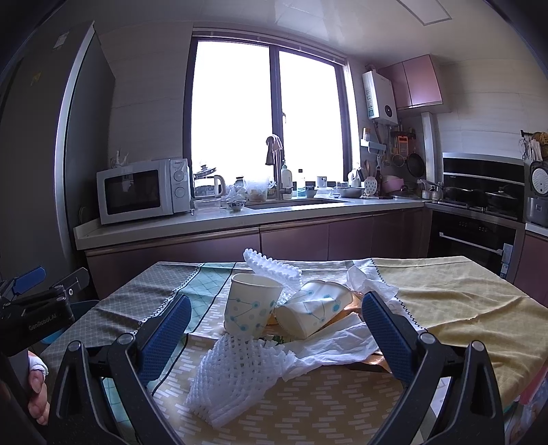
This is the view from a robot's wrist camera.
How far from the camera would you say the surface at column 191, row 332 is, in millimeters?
It's roughly 272 millimeters from the lens.
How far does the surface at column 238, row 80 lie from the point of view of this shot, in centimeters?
It's 124.2 centimeters away.
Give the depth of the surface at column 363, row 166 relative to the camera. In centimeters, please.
Looks like 170.2 centimeters.
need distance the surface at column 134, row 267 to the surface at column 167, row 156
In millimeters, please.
They're about 760 millimeters apart.
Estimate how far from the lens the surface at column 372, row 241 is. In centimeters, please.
The surface at column 372, row 241 sits about 113.5 centimeters away.
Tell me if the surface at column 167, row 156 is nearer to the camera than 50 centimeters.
No.
